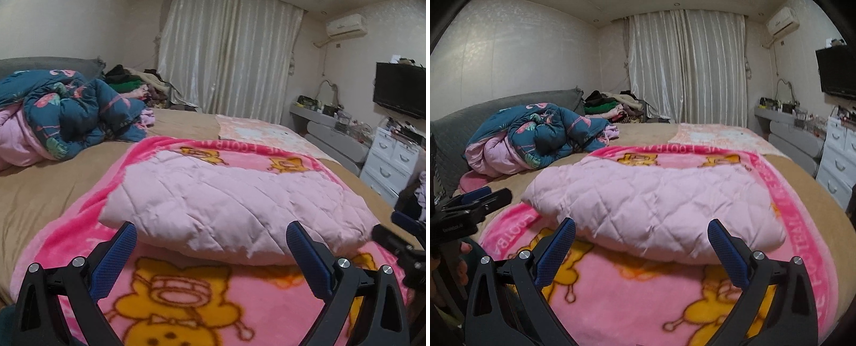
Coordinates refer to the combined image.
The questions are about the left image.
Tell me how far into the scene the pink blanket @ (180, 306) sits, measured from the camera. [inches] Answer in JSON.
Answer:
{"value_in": 8.4}
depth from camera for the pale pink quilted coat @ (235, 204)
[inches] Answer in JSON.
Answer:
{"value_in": 11.5}
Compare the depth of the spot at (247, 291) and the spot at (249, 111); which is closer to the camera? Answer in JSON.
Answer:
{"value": "spot at (247, 291)"}
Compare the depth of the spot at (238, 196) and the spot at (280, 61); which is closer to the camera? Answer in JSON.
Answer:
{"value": "spot at (238, 196)"}
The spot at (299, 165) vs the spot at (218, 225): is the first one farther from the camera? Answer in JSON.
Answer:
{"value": true}
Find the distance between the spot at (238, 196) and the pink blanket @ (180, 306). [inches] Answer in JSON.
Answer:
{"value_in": 8.0}
